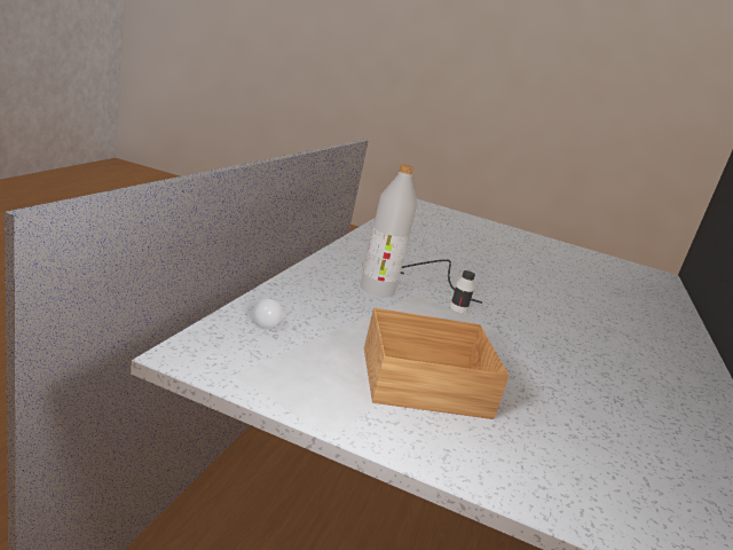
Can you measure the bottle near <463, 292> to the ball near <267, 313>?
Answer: 0.511 meters
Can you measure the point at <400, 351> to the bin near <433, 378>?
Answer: 0.192 meters
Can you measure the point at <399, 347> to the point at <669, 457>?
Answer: 0.511 meters
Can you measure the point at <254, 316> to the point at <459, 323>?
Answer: 0.396 meters
